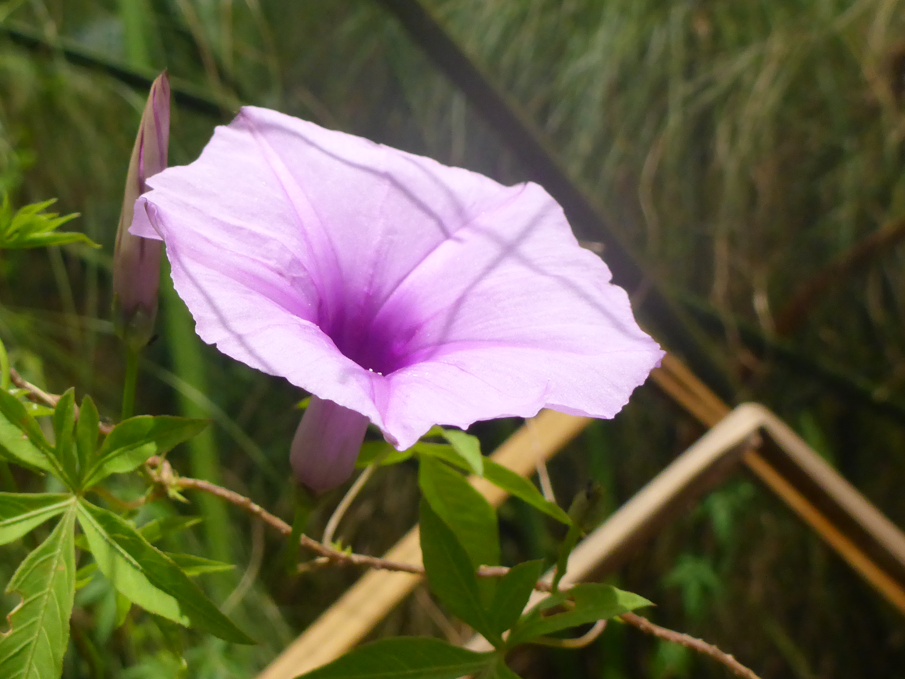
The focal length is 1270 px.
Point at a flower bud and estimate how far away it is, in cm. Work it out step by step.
Location: (128, 245)
Edges: (131, 342), (160, 74)
Span in the image = √((160 - 131)² + (342 - 74)²) = 270 px
Actual span ≈ 4.0 cm
Depth = focal length · actual span / span in the image = 1270 · 4.0 / 270 = 18.8 cm
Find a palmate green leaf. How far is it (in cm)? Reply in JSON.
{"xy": [27, 651], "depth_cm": 16.0}
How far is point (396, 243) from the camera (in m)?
0.200
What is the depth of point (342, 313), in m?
0.204
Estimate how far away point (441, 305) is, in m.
0.195
